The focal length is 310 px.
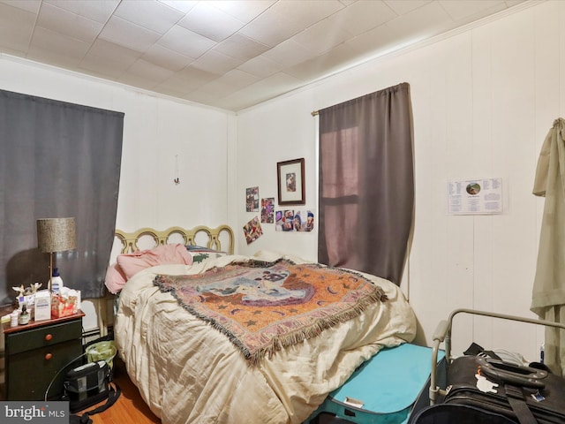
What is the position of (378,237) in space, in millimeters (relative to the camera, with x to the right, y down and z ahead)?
(761, 200, 2486)

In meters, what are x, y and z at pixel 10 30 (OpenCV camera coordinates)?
(-1.82, -1.21, 2.10)

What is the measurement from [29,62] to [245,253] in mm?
2651

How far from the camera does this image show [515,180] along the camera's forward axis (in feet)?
6.26

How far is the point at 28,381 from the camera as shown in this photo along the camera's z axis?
202 cm

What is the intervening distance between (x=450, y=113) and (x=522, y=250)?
994 millimetres

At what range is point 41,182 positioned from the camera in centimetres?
253

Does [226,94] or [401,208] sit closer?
[401,208]

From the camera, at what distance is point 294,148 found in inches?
127

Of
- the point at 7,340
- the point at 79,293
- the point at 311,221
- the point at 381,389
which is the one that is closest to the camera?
the point at 381,389

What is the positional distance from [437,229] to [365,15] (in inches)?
58.9

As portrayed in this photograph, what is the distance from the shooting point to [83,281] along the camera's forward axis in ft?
8.93

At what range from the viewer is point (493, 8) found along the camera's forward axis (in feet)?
6.23

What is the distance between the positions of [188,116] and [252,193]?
1.12 metres

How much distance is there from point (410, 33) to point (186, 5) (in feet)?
4.90

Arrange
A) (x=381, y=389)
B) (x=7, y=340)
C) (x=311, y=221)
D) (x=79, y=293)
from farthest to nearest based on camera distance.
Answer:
1. (x=311, y=221)
2. (x=79, y=293)
3. (x=7, y=340)
4. (x=381, y=389)

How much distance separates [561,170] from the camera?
5.46 ft

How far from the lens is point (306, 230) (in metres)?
3.10

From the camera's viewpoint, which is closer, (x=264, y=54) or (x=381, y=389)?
(x=381, y=389)

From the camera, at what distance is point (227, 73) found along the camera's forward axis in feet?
9.26

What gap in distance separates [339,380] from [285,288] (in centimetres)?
78

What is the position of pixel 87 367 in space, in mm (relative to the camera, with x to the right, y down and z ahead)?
(-1366, 1093, 2197)

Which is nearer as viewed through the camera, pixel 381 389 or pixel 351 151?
pixel 381 389
